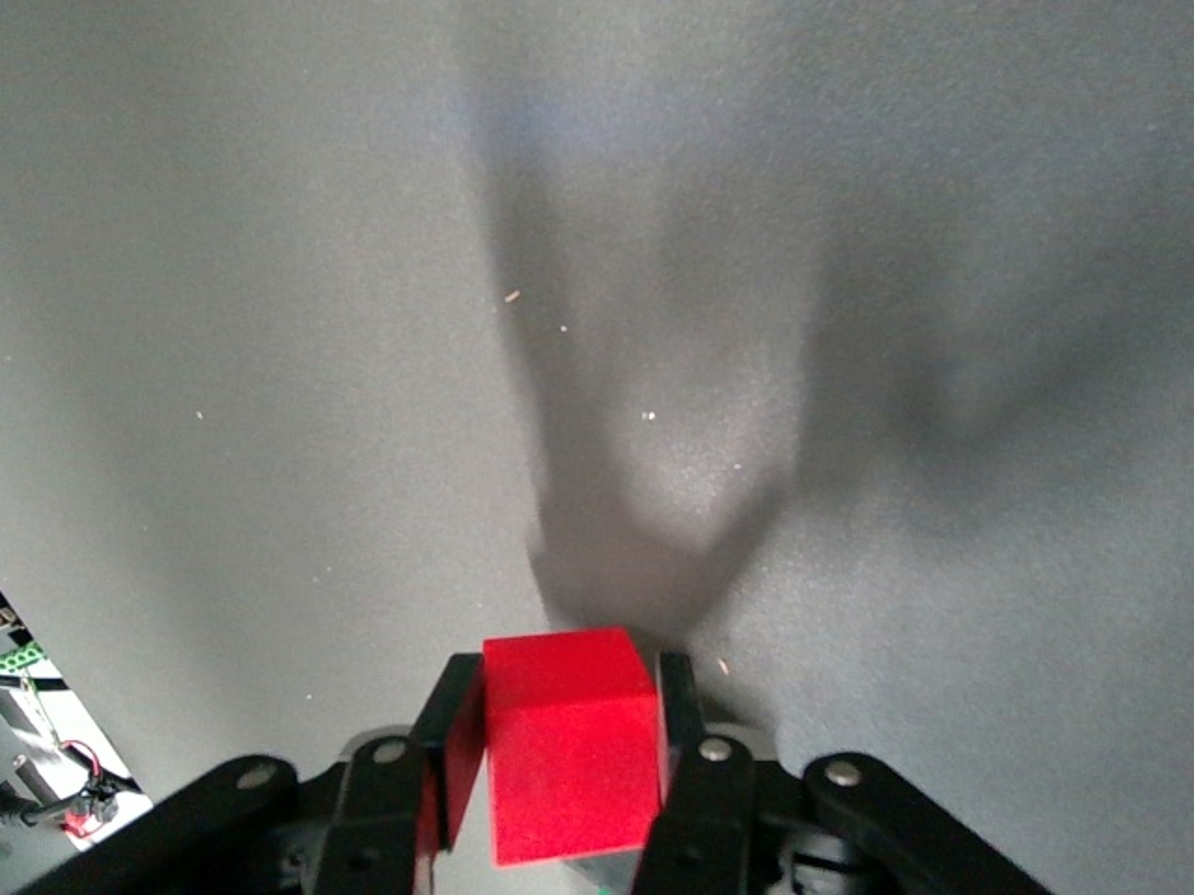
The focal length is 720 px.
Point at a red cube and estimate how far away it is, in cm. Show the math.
Position in the image: (568, 744)
Endpoints: (569, 632), (582, 856)
Size in pixels = √((582 - 569)² + (856 - 632)²) = 224 px
Real size ≈ 4.4 cm
Distance from the camera = focal length × real size / size in pixels = 720 × 4.4 / 224 = 14.1 cm
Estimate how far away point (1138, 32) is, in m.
0.095
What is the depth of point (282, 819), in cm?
10.7
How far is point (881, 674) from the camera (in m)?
0.162
